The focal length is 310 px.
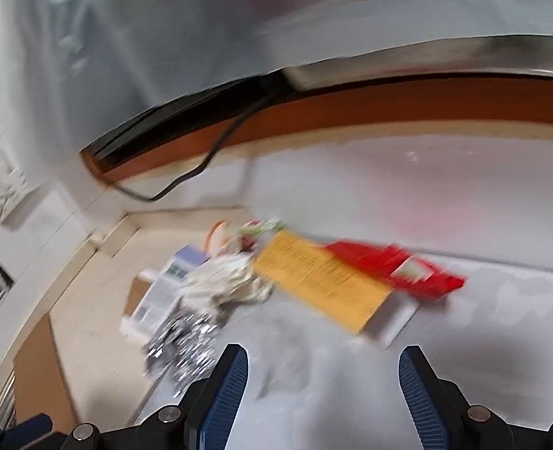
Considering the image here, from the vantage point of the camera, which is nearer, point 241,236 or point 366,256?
point 366,256

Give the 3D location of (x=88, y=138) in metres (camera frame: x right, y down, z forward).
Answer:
(-0.204, -0.100, 0.287)

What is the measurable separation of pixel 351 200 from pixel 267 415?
0.177m

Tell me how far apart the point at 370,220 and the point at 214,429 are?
0.212 meters

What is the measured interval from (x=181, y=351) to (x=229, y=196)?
0.172 metres

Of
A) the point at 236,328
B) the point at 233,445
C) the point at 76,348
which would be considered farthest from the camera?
the point at 76,348

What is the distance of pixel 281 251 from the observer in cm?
23.3

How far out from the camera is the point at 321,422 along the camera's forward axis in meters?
0.169

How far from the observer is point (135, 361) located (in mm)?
295

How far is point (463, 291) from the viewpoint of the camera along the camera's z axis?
0.639 ft

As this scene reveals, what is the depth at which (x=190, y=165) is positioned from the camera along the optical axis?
341mm

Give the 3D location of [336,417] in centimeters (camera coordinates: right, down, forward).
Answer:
(3.5, 12.0, 16.7)

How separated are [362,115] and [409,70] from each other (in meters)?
0.052

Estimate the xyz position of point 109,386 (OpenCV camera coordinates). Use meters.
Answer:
(-0.195, 0.168, 0.282)

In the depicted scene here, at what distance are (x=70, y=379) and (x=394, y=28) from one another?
0.492 metres

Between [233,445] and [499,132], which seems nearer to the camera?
[499,132]

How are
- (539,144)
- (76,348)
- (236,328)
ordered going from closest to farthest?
(539,144) → (236,328) → (76,348)

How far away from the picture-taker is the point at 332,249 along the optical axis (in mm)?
201

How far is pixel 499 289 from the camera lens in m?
0.180

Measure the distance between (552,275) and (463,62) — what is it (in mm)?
168

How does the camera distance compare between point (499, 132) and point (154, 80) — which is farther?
point (154, 80)

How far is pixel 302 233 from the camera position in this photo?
12.37 inches

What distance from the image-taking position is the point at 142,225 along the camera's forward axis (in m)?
0.561
